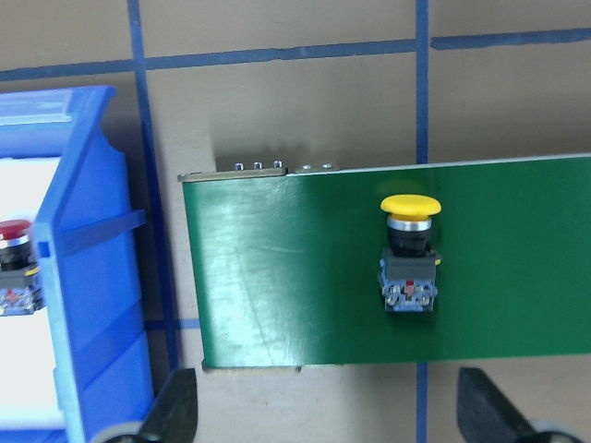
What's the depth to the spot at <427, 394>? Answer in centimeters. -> 41.0
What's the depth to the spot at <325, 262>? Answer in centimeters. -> 32.2
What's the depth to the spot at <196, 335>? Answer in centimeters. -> 41.4
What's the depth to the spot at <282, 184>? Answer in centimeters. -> 31.2
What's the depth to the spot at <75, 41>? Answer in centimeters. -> 37.0
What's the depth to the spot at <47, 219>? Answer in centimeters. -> 25.8
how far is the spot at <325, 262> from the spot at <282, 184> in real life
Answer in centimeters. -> 6.7
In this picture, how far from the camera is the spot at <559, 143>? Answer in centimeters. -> 36.0
